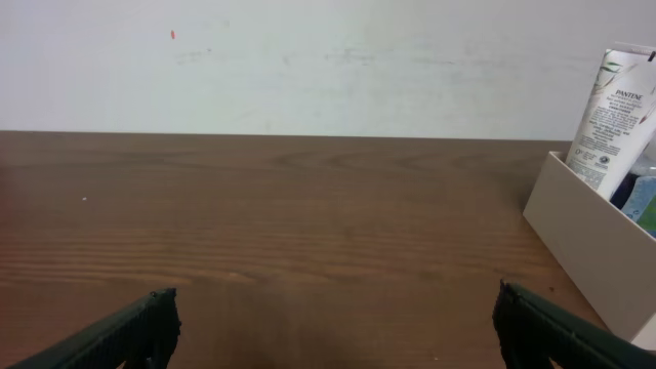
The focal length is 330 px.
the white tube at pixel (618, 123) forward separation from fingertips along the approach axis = 23.8 centimetres.
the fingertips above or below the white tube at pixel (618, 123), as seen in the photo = Below.
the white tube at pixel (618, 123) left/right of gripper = Right.
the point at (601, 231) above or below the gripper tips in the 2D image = Above.
